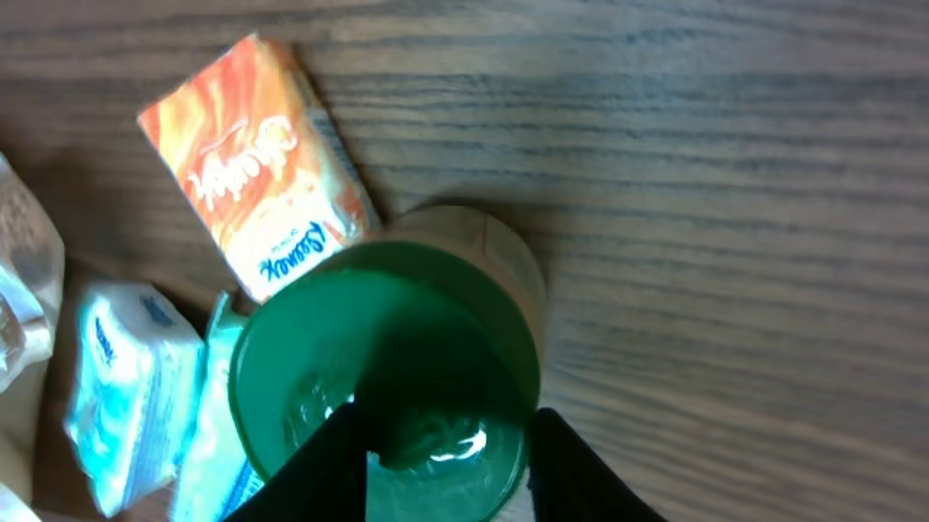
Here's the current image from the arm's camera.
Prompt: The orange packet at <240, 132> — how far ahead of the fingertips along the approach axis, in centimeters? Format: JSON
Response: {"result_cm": 7.6}

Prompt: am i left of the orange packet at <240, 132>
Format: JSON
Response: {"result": false}

